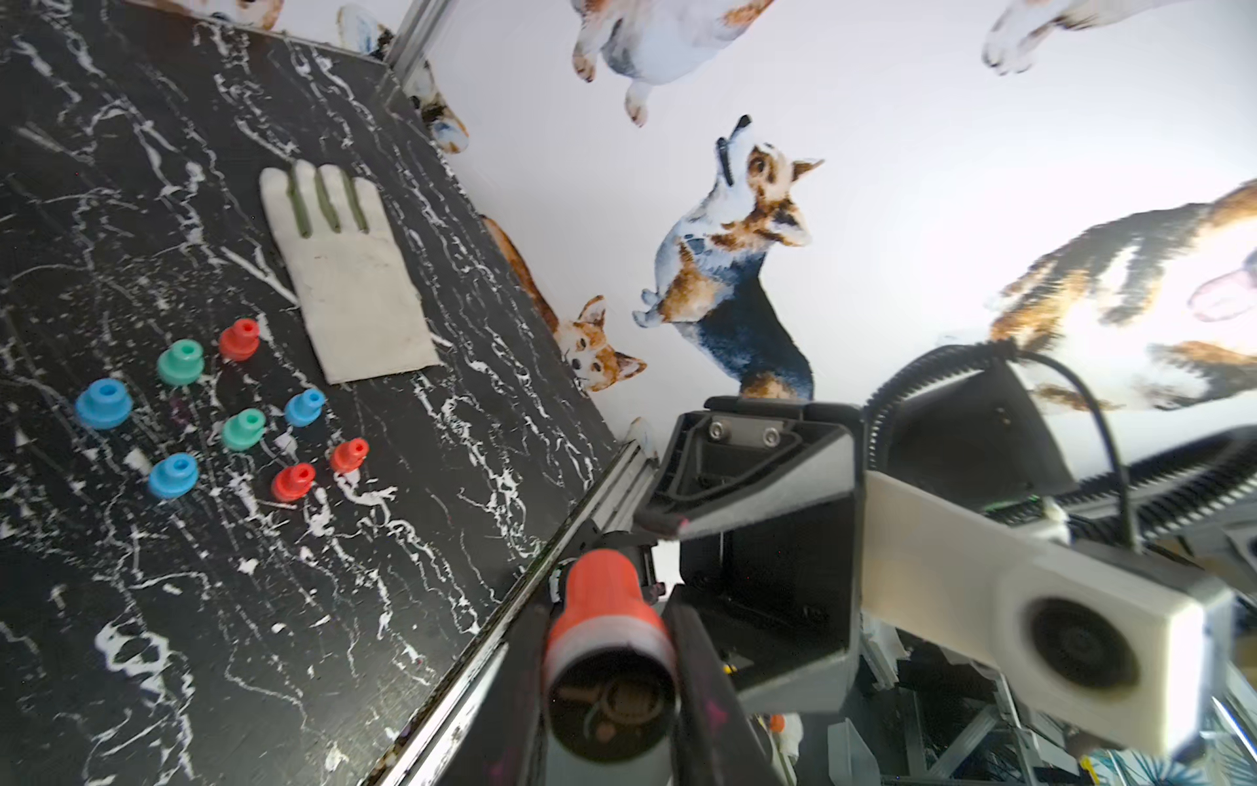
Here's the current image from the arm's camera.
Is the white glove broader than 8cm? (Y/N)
Y
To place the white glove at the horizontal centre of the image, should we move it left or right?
Right
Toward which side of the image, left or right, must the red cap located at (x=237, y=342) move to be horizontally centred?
Right
